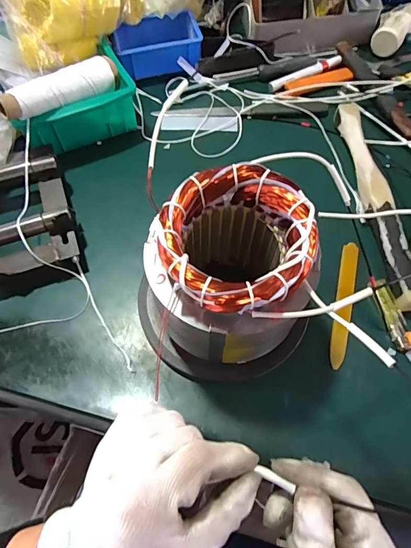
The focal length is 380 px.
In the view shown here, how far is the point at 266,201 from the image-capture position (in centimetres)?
34.4

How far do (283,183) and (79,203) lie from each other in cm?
32.7

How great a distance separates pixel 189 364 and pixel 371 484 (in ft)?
0.691

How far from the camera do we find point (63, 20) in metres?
0.521

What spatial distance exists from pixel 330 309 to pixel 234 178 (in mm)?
135

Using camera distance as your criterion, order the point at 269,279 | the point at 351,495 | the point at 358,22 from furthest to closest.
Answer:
the point at 358,22, the point at 269,279, the point at 351,495

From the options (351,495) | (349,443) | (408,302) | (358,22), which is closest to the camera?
(351,495)

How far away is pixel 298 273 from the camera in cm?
28.0

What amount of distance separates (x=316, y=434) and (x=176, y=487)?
0.727 feet

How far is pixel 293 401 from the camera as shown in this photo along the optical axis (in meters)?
0.401

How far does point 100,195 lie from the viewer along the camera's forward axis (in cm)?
54.8

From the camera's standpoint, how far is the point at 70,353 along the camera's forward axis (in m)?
0.432

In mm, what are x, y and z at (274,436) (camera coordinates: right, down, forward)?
(70, 165, 387)

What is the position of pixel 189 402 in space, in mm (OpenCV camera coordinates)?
(-17, 138, 407)

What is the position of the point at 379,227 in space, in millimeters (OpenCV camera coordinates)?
(218, -58, 478)

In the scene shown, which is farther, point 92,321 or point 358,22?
point 358,22

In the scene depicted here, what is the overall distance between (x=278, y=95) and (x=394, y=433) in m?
0.510

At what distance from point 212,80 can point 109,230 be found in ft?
1.090

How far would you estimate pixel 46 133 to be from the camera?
1.753ft

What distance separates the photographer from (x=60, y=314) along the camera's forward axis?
45.8cm

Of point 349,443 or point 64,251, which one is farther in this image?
point 64,251

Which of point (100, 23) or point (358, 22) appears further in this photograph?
point (358, 22)

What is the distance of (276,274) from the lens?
28.0 cm
